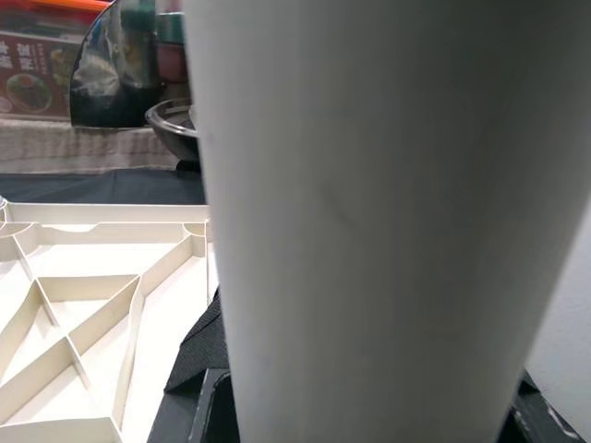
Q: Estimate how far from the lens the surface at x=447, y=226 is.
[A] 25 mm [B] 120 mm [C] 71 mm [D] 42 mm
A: [D] 42 mm
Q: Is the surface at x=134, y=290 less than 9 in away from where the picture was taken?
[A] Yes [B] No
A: [B] No
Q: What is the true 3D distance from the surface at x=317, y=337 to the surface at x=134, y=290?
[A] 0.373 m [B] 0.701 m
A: [A] 0.373 m
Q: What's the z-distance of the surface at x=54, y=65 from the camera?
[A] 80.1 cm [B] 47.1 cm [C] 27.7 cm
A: [A] 80.1 cm
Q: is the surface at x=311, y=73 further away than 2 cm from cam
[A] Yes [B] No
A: [A] Yes
